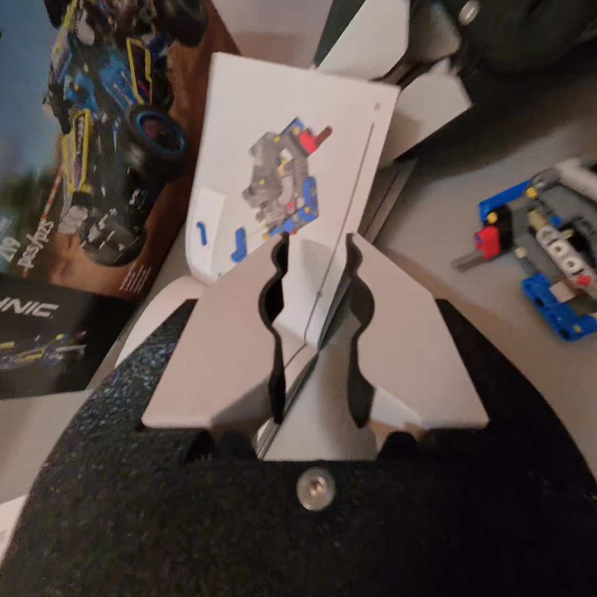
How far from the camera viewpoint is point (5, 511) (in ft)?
0.76

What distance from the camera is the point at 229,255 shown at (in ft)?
0.59

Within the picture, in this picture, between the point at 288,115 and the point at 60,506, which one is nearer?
the point at 60,506

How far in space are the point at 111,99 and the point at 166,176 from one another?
0.166 ft

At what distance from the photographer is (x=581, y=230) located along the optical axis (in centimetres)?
12.5

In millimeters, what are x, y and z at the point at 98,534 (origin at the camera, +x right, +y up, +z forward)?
(-28, -33, 51)

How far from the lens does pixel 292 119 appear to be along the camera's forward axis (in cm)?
14.3

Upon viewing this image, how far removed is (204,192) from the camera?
18.3cm

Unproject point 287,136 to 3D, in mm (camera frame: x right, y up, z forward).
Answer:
(-5, 80, 147)

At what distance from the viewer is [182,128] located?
0.20 m

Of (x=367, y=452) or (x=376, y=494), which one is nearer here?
(x=376, y=494)

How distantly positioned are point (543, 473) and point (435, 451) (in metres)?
0.02

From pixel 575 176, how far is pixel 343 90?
4.05 inches

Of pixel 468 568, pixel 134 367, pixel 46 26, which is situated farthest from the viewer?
pixel 46 26

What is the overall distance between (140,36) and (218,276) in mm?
132

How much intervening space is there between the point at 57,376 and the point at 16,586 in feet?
0.62

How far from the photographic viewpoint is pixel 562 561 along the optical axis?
0.145ft

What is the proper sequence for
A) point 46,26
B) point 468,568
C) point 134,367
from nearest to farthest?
point 468,568 < point 134,367 < point 46,26

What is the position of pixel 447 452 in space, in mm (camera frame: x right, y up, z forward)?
(28, -28, 60)

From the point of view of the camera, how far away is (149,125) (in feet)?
0.59

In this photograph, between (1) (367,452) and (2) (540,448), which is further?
(1) (367,452)

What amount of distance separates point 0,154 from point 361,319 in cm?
16.2

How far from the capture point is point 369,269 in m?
0.11
